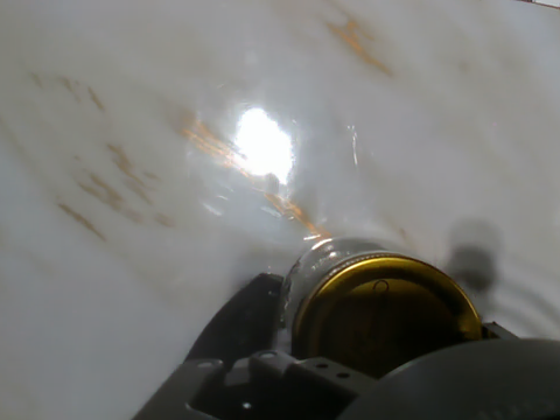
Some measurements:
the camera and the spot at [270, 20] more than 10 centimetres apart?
Yep.

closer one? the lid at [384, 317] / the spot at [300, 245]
The lid at [384, 317].

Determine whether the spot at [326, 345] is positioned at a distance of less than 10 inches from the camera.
Yep.

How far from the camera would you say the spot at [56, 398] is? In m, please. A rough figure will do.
0.28 metres.

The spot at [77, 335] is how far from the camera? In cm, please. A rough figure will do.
28 centimetres.

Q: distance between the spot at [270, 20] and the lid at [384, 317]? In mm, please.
170 millimetres.

